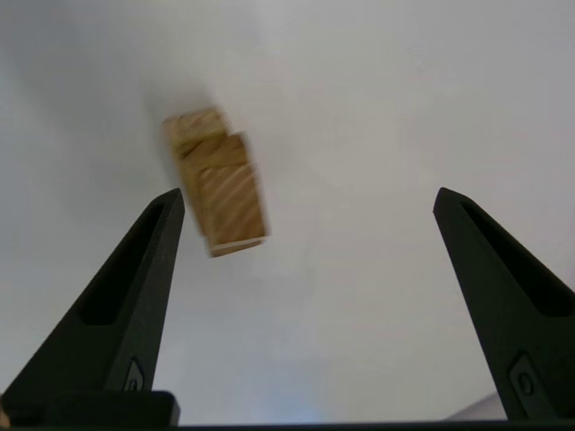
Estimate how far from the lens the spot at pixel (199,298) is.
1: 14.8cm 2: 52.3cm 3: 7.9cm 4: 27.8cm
4
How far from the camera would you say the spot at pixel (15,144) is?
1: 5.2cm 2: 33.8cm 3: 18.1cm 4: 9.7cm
3
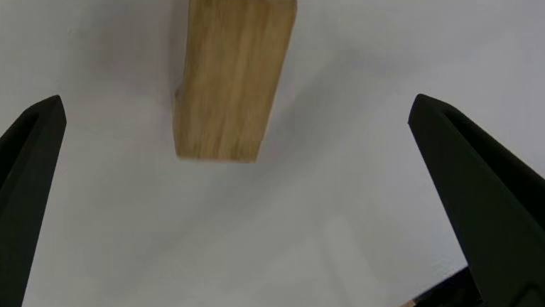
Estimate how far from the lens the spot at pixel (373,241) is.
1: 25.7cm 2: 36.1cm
1
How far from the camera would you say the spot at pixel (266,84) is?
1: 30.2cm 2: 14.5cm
2
